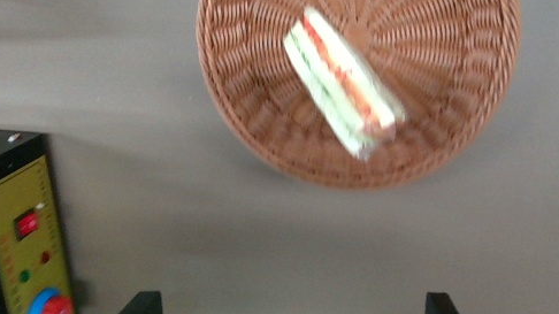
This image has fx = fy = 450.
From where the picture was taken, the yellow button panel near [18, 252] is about 47.3 cm away.
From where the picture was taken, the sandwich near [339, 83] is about 38.5 cm away.
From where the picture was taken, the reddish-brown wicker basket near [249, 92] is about 46.0 cm away.
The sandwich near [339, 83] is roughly 5.7 cm across.
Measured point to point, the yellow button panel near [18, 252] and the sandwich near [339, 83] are 38.9 cm apart.
